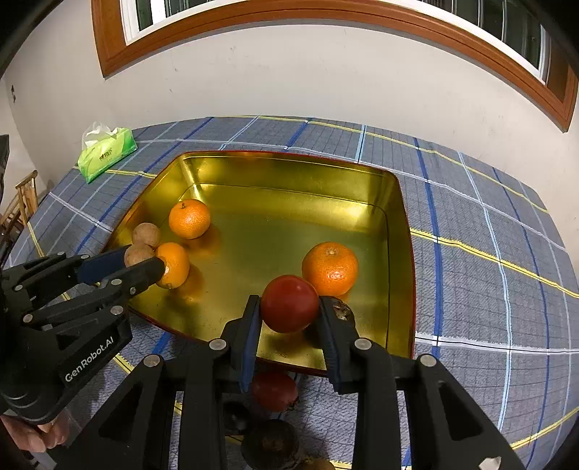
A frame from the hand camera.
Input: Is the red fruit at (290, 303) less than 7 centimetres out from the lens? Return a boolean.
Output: false
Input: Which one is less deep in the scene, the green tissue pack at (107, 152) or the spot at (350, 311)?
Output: Pretty sure it's the spot at (350, 311).
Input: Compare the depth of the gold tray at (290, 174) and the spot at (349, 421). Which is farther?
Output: Probably the gold tray at (290, 174).
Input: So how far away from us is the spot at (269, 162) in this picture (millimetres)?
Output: The camera is 216 millimetres from the spot at (269, 162).
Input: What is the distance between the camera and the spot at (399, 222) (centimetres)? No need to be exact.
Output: I'd estimate 17 centimetres.
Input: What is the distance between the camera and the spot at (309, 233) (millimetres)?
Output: About 210 millimetres from the camera.
